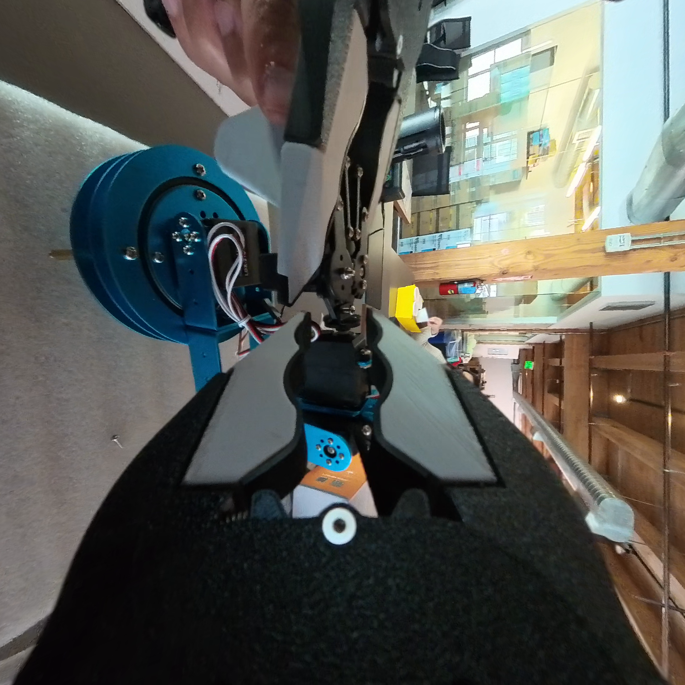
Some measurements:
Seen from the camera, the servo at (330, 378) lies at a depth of 0.16 m.
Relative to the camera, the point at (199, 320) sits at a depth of 0.17 m.
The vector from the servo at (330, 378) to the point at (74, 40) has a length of 0.27 m.
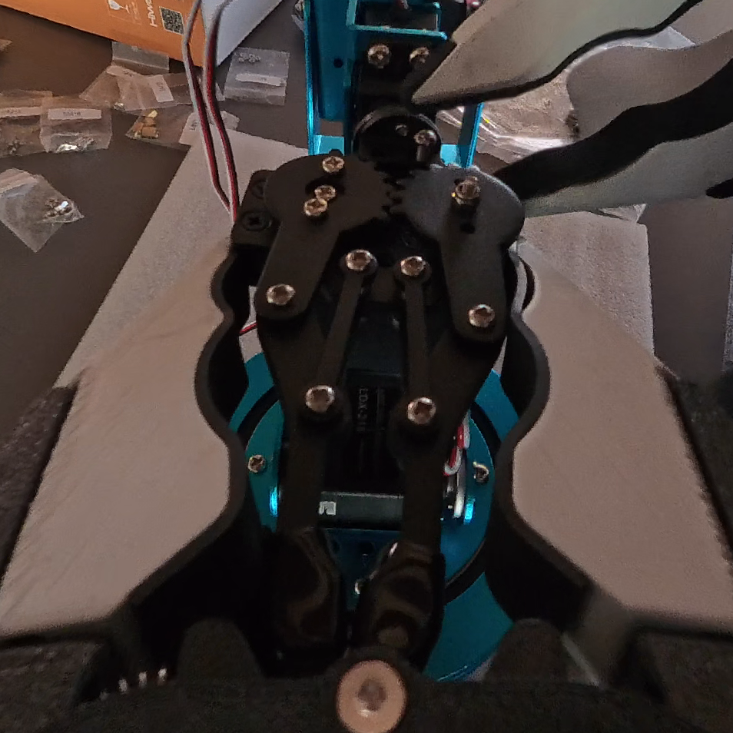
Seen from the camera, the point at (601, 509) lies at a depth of 0.07 m.
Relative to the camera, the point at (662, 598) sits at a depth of 0.07 m.
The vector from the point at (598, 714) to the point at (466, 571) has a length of 0.13 m.
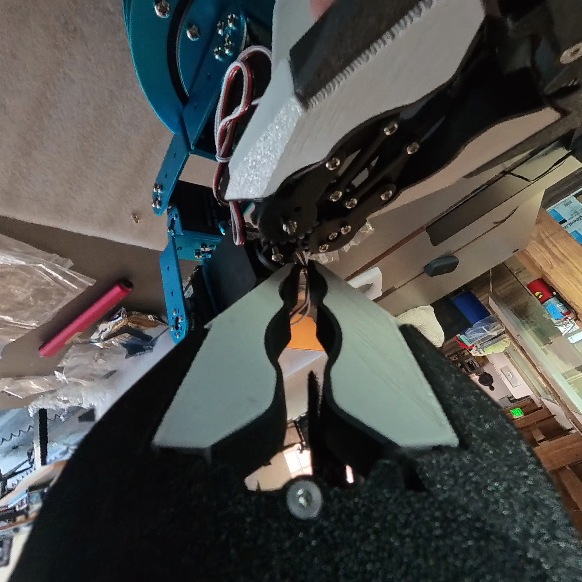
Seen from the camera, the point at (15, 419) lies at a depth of 2.87 m.
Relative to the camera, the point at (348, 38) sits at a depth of 0.07 m.
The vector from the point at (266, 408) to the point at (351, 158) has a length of 0.09 m.
